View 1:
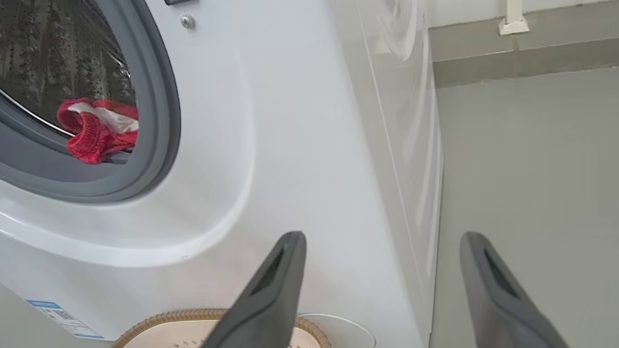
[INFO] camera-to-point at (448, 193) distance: 73 centimetres
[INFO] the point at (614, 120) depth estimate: 74 centimetres
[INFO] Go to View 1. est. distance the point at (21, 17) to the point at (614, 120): 107 centimetres
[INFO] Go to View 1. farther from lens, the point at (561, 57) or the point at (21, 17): the point at (561, 57)
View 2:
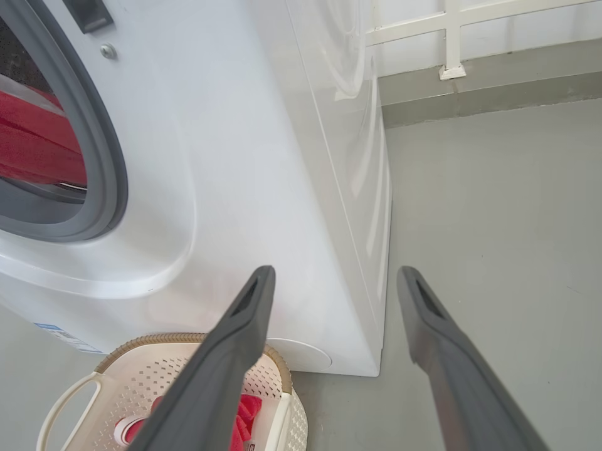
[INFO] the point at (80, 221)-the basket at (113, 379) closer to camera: the point at (80, 221)
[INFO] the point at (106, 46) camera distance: 19 centimetres
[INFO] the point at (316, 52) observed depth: 22 centimetres
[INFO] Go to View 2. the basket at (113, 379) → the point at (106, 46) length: 43 centimetres
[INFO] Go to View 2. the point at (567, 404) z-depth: 33 centimetres
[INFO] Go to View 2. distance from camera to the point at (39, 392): 63 centimetres
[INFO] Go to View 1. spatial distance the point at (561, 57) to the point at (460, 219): 59 centimetres
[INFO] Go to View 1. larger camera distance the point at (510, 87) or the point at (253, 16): the point at (510, 87)
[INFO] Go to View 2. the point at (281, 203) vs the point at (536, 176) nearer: the point at (281, 203)
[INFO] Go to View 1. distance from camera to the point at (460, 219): 66 centimetres
